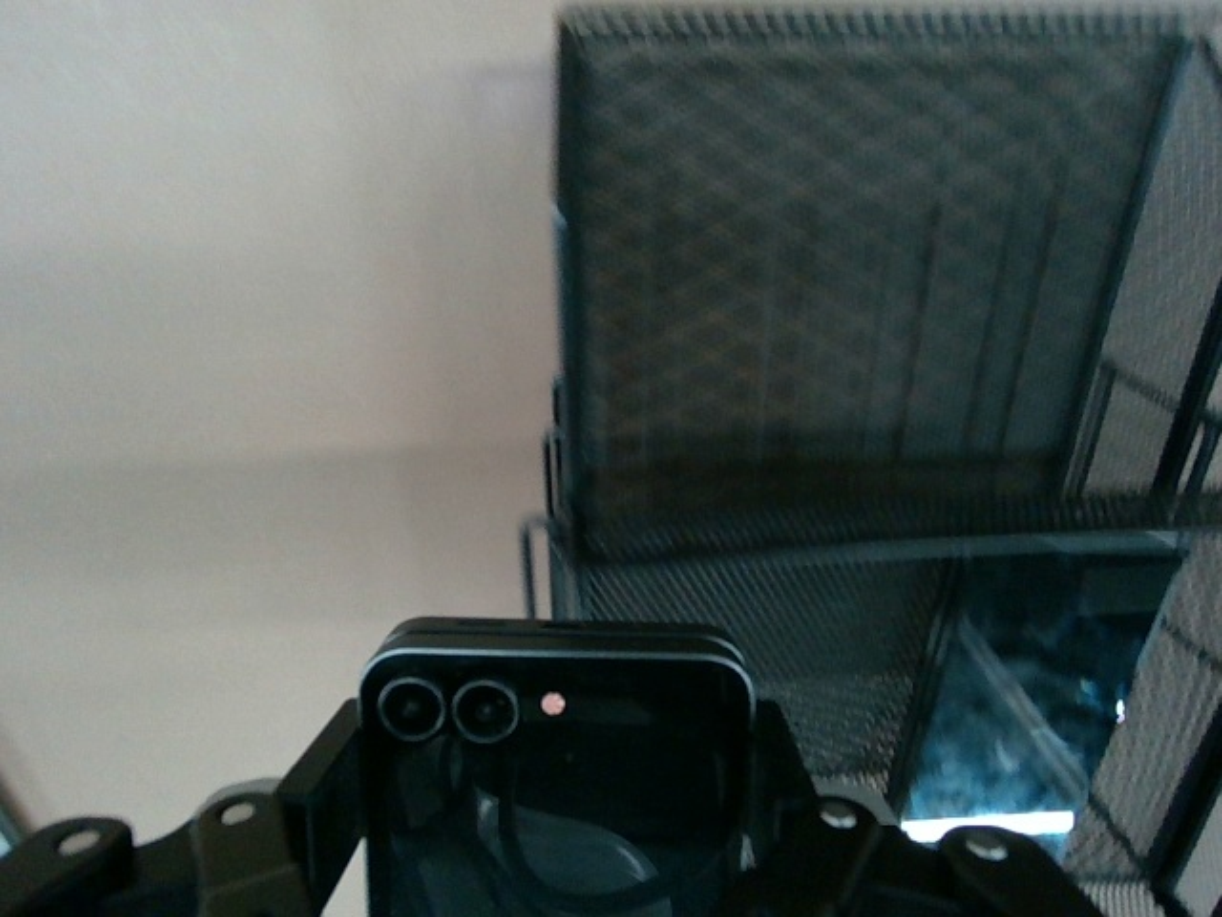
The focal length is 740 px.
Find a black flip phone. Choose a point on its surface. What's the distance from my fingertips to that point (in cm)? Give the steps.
Where the fingertips would meet: at (567, 730), depth ≈ 16.4 cm
Black flip phone: at (554, 768), depth ≈ 14.1 cm
Forward = object depth - fingertip depth = 14.1 - 16.4 = -2.3 cm
Right of the fingertips ≈ -0.1 cm
Down from the fingertips ≈ -0.1 cm
Straight-line distance = sqrt(forward^2 + right^2 + down^2) = sqrt((-2.3)^2 + (-0.1)^2 + (-0.1)^2) = 2.3 cm
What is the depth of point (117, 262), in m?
0.30
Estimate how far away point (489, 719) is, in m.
0.14
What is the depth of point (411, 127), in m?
0.29
